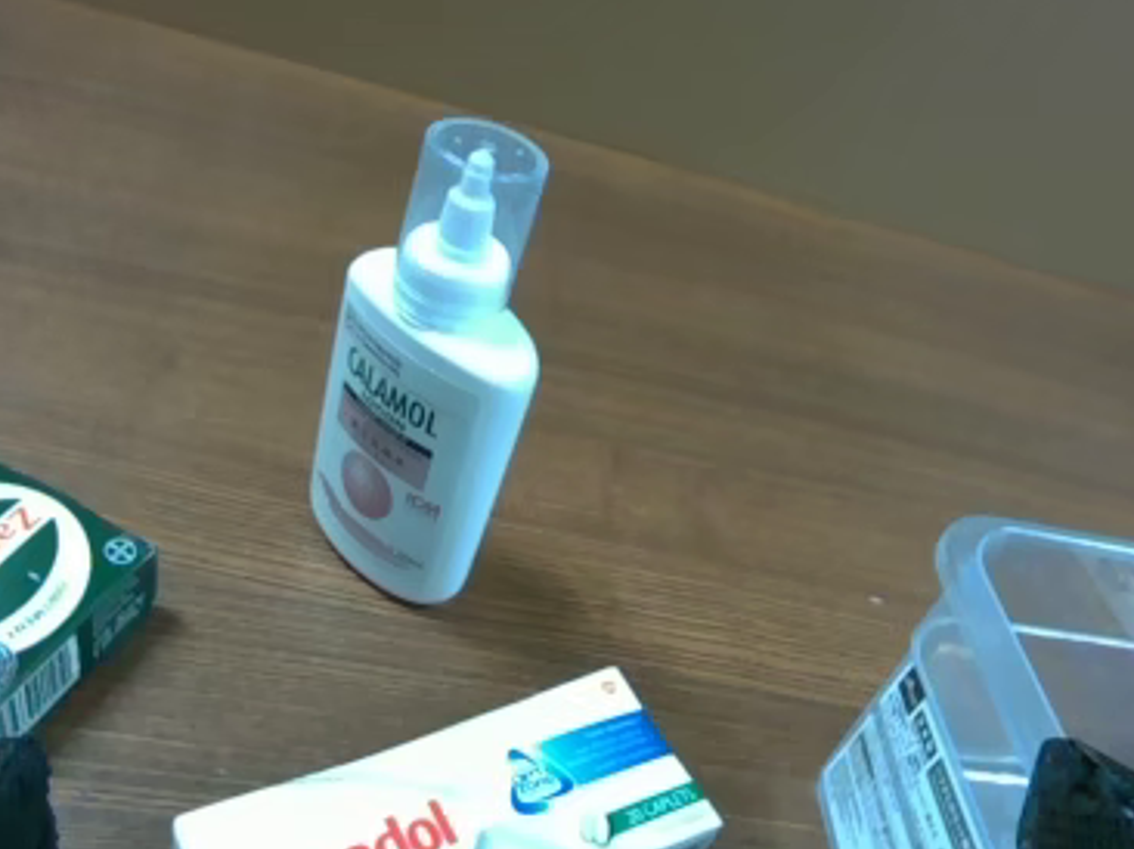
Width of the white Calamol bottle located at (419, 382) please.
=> 5.6 centimetres
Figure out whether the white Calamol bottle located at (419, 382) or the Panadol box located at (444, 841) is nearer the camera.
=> The Panadol box
